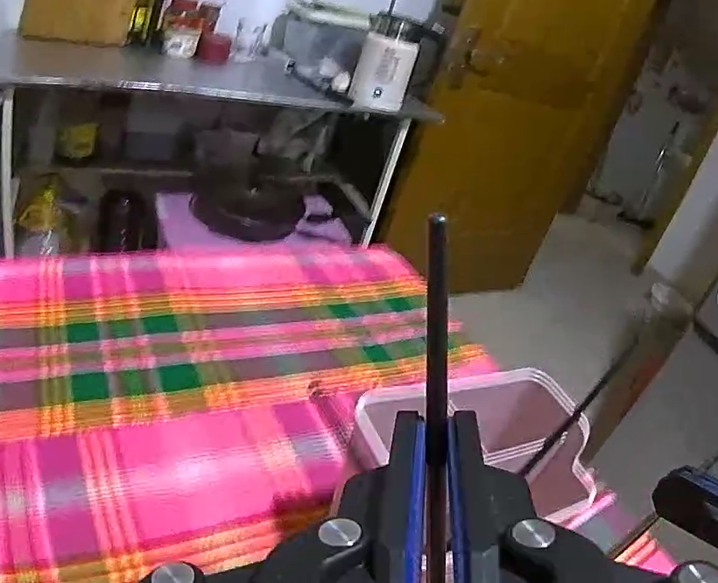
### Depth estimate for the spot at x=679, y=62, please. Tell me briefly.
Maybe 3.09 meters.

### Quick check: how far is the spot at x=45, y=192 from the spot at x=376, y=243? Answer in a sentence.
It's about 1.08 meters.

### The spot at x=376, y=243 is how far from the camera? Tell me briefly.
Roughly 1.79 meters from the viewpoint.

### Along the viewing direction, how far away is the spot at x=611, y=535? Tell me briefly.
Close to 0.41 meters.

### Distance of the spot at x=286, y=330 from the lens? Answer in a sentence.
It's about 0.55 meters away.

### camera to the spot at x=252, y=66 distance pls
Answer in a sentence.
I'd say 1.38 meters.

